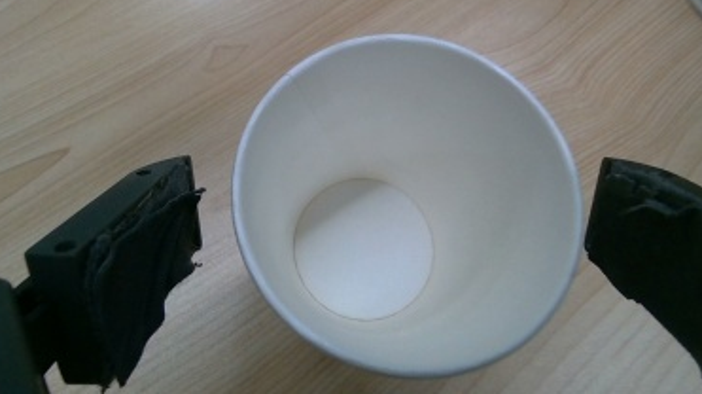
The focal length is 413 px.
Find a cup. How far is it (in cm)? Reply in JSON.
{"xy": [403, 175], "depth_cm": 15.3}
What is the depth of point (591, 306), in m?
0.16
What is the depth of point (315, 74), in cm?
9.9
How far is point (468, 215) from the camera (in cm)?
11.9
